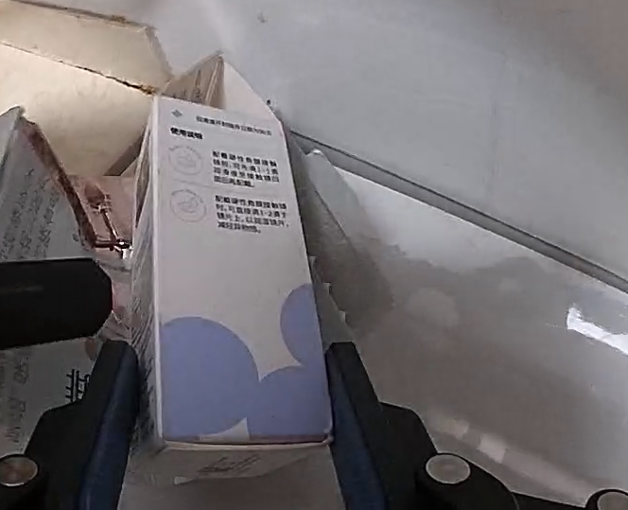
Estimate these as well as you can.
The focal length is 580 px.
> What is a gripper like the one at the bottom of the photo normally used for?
It is used to grasp, hold and move objects.
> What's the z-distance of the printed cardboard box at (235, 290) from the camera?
12 cm
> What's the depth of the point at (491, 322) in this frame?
18 cm
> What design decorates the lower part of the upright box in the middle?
Overlapping blue-purple circles
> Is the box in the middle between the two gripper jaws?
Yes, it's between them.
